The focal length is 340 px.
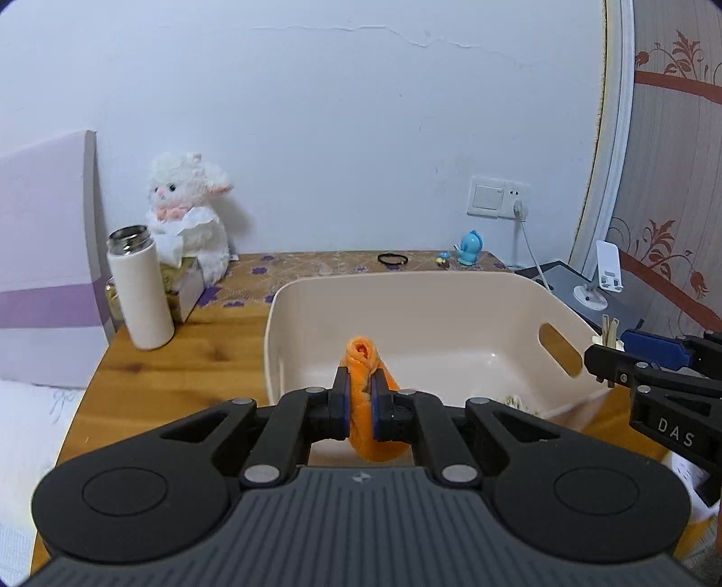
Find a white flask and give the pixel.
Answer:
[137,289]

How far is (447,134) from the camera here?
24.31 inches

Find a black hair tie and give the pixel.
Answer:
[392,258]

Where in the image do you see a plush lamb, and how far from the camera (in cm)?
(187, 216), 46.6 cm

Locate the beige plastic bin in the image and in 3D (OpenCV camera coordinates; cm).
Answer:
(406, 289), at (4.6, -0.5, 35.7)

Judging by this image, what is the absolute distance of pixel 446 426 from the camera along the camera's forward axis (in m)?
0.080

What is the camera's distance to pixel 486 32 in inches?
19.95

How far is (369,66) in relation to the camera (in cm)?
51.8

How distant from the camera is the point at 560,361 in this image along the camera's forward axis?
35.8cm

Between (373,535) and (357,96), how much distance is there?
0.643 metres

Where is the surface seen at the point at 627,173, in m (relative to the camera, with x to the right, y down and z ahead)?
(0.718, -0.326, 0.659)

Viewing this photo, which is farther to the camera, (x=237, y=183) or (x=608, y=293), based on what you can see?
(x=608, y=293)

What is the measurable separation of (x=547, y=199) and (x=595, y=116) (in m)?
0.293

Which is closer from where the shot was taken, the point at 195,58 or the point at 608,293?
the point at 195,58

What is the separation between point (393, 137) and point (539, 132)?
0.366 meters

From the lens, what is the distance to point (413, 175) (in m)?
0.650

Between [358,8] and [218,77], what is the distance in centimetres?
28.5

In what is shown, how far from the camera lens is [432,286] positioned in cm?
36.3

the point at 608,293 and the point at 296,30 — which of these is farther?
the point at 608,293

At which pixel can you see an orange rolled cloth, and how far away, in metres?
(367, 361), 0.138 metres

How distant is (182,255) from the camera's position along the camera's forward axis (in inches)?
18.54

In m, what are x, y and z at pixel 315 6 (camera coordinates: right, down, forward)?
(-0.086, -0.515, 0.434)
